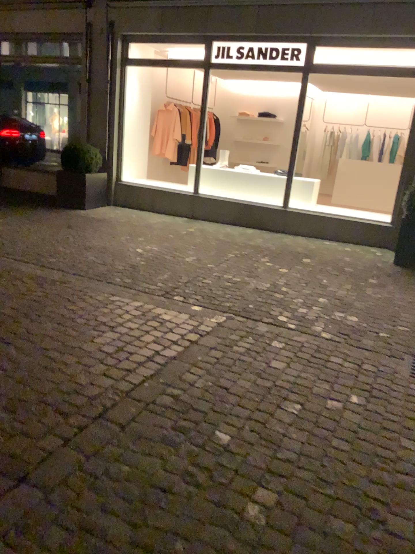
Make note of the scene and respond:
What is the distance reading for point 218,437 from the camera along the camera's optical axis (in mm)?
2182

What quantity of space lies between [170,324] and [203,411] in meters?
1.13

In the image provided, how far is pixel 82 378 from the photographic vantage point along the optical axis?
2.58m

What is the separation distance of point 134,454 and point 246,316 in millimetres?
1897

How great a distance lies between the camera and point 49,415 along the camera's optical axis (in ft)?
7.35

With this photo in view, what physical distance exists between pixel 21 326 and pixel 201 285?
1.74 metres

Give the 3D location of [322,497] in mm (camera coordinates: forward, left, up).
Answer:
(1846, -461, -905)

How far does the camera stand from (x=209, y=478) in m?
1.91

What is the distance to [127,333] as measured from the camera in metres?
3.21

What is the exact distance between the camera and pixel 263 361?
300 cm

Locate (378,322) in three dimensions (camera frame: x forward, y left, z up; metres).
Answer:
(3.85, -1.43, -0.43)

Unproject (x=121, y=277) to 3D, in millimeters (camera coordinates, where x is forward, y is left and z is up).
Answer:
(4438, 822, -58)

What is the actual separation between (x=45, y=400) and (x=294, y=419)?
1273 millimetres

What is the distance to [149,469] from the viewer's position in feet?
6.34

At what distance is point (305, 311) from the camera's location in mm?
3947

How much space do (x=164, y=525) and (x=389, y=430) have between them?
1.28 meters

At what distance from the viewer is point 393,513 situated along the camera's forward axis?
5.90 feet

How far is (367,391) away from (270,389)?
23.3 inches
